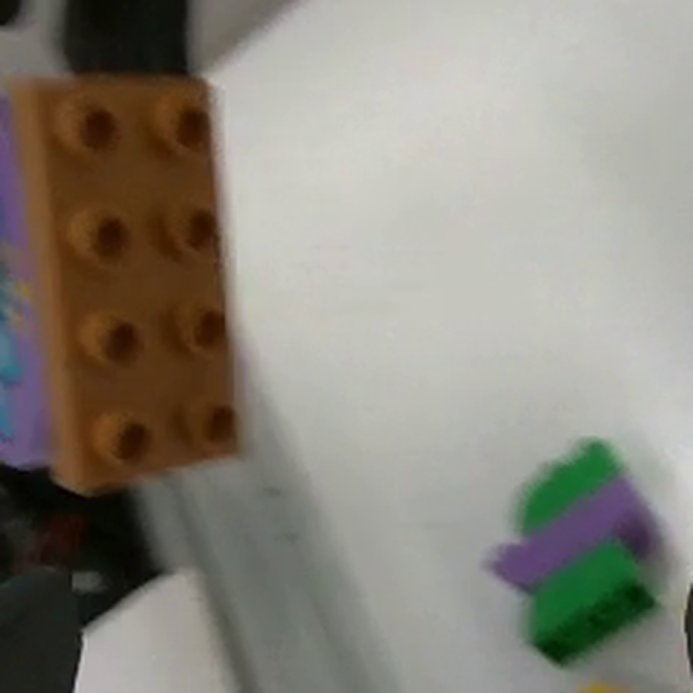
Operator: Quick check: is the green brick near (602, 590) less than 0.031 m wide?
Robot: No.
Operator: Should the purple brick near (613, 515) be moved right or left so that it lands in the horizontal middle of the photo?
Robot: Left.
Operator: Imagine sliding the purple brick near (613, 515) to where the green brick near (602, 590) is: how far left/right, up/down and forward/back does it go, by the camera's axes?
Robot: Left by 0.006 m, down by 0.026 m, back by 0.012 m.
